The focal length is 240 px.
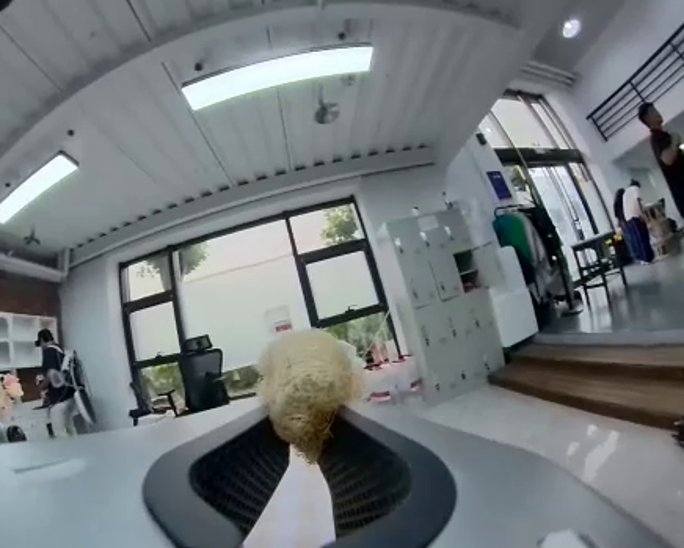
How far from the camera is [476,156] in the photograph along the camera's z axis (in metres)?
3.22

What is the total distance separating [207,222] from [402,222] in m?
2.24

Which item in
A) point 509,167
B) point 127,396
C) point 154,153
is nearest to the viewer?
point 154,153

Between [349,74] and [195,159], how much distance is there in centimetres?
162.3

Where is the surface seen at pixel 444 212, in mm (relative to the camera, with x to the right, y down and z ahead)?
(1099, -651, 2445)

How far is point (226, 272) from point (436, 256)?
96.41 inches

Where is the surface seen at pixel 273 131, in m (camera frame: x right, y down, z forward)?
(-0.619, -1.384, 2.030)

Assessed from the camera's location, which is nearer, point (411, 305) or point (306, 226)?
point (411, 305)

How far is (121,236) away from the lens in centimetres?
229.6

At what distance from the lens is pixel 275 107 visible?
1772 millimetres

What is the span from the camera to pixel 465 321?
7.277 ft

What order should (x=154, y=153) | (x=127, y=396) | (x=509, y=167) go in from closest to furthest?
(x=154, y=153) < (x=127, y=396) < (x=509, y=167)

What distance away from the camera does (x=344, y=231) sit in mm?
3071

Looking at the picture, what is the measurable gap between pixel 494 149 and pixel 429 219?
2547 mm

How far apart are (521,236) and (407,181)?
1562 mm

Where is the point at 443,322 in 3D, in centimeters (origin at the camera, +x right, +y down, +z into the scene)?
(97.1, 45.3, 218.5)

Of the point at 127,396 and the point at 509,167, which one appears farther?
the point at 509,167

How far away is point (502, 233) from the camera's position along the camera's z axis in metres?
2.65

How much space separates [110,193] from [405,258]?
10.429 feet

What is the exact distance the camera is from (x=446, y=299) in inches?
88.13

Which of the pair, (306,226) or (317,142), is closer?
(317,142)

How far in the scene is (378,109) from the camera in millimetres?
2150

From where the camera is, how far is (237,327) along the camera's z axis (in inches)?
104.25
